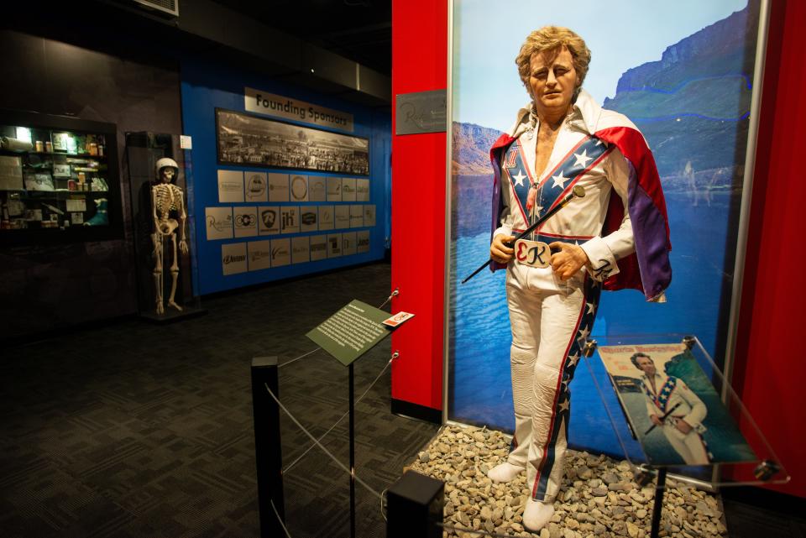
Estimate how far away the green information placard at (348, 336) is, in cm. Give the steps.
Opposite edges: (326, 352), (383, 310)
Real size: about 24.0 cm
Size in pixels = sqrt((383 - 326)^2 + (352 - 310)^2) = 71 px
Focal length: about 470 px
Distance = focal length * real size / size in pixels = 470 * 24.0 / 71 = 158.9 cm
